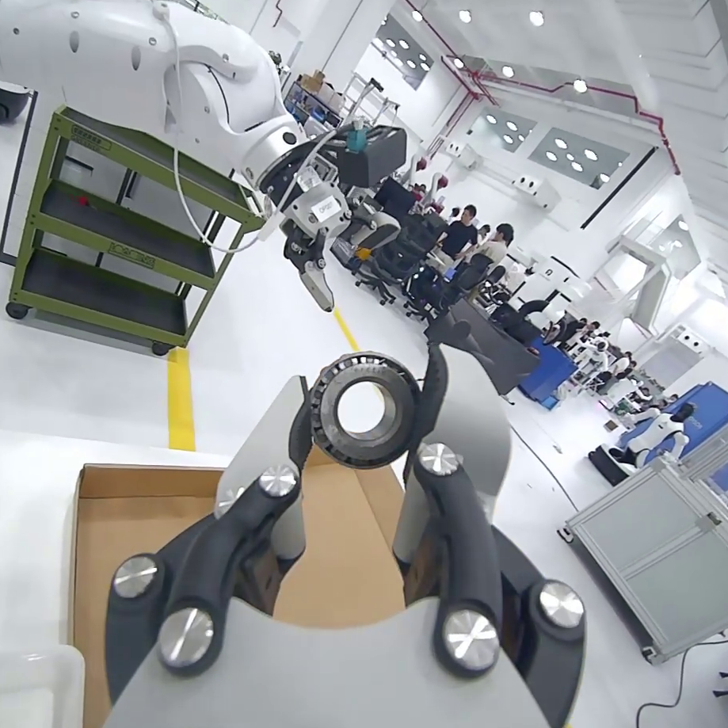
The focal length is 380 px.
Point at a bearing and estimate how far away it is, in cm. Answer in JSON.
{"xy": [398, 423], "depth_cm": 12.1}
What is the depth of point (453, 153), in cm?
653.6
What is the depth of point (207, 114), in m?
0.348
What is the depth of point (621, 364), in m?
5.716
